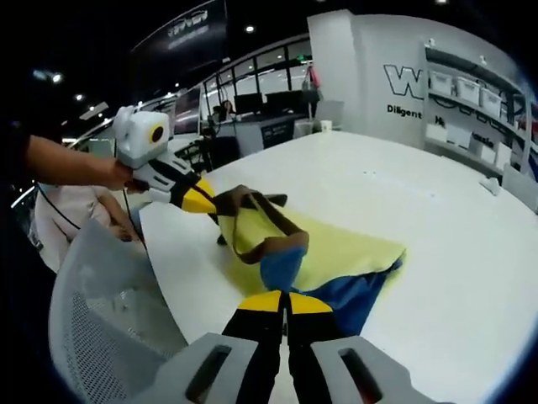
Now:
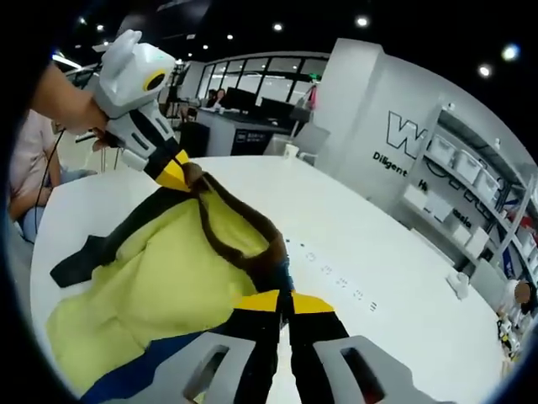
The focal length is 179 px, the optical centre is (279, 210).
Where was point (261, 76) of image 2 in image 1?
[254, 76]
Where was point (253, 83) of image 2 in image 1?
[250, 85]
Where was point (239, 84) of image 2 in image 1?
[238, 91]
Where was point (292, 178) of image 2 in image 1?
[340, 142]
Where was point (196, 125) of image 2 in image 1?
[221, 139]
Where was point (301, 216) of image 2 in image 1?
[364, 161]
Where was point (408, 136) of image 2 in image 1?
[409, 81]
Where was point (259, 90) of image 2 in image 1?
[259, 89]
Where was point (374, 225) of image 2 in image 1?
[412, 156]
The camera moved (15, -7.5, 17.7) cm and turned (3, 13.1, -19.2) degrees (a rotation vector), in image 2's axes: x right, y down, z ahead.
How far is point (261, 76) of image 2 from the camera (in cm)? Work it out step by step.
Same point in image 1: (254, 76)
Lens distortion: too large to triangulate
Estimated depth ≈ 340.6 cm
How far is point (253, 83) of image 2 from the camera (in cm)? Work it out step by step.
Same point in image 1: (250, 85)
Lens distortion: too large to triangulate
Estimated depth ≈ 361.2 cm
